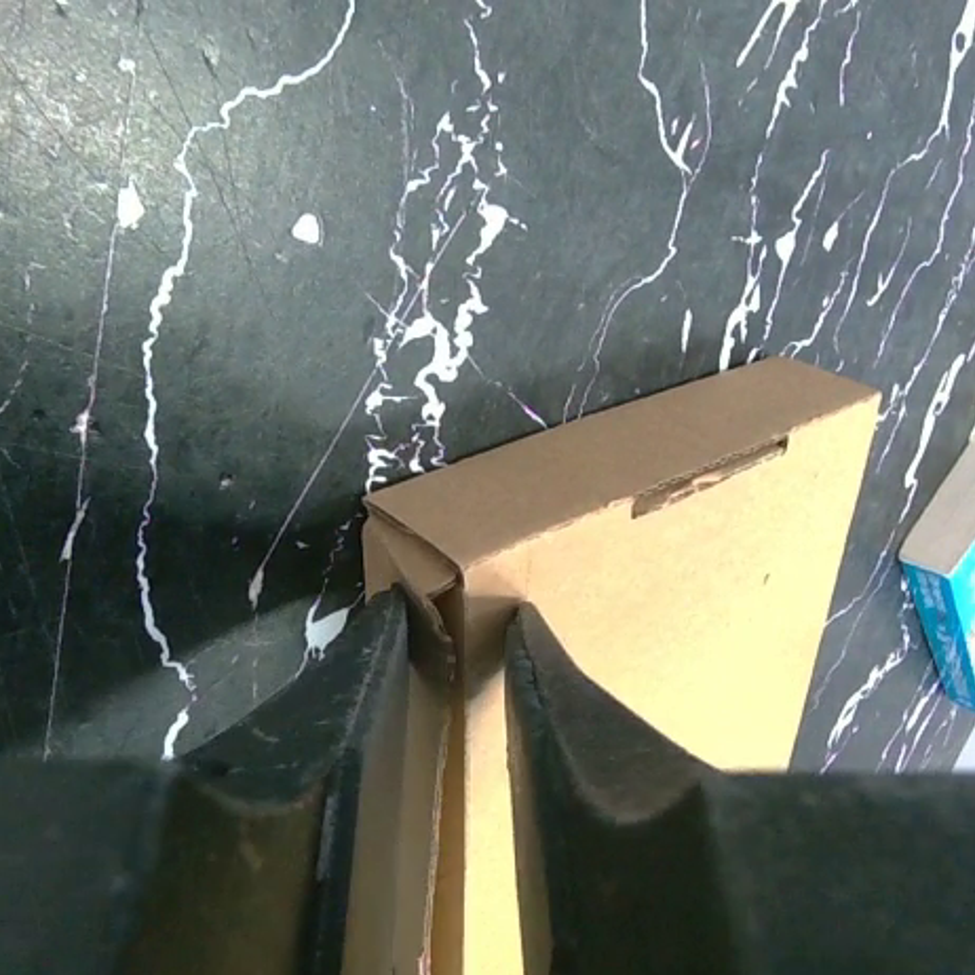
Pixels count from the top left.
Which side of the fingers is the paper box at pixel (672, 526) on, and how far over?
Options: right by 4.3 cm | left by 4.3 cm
right by 4.3 cm

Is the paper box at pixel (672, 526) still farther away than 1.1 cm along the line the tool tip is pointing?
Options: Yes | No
Yes

